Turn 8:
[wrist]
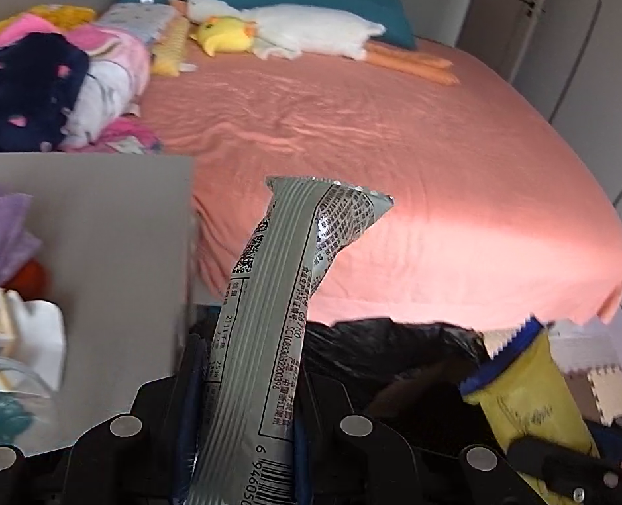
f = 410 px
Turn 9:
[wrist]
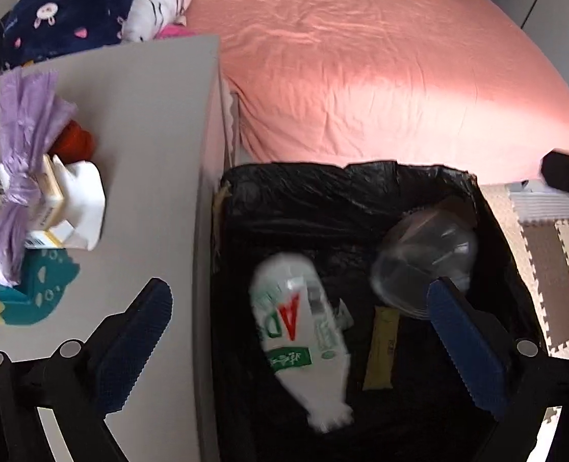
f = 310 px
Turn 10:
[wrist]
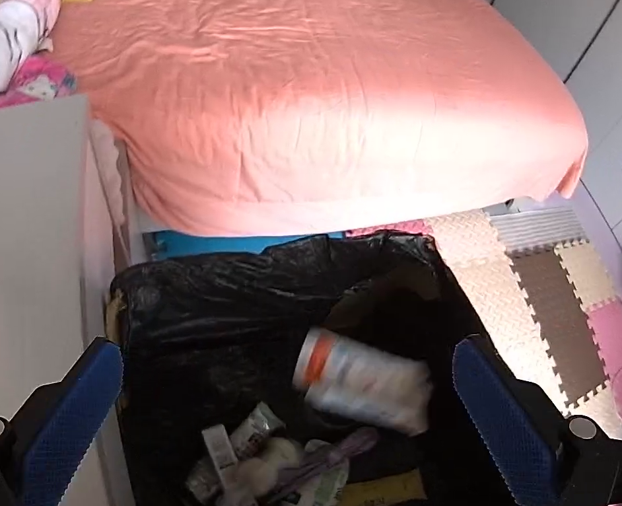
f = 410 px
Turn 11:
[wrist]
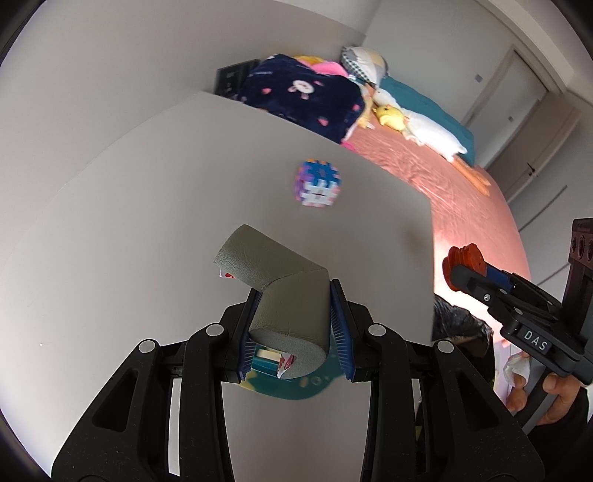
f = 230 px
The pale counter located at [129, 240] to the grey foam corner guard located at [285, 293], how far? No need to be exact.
approximately 177 millimetres
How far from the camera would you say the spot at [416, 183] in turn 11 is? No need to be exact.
approximately 945 millimetres
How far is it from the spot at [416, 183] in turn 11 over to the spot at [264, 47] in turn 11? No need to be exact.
approximately 853 millimetres
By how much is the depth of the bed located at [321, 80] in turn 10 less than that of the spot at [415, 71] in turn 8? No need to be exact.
650 millimetres
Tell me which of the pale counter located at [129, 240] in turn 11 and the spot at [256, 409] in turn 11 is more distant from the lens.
the pale counter located at [129, 240] in turn 11
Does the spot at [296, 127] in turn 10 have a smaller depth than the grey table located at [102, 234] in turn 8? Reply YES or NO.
NO
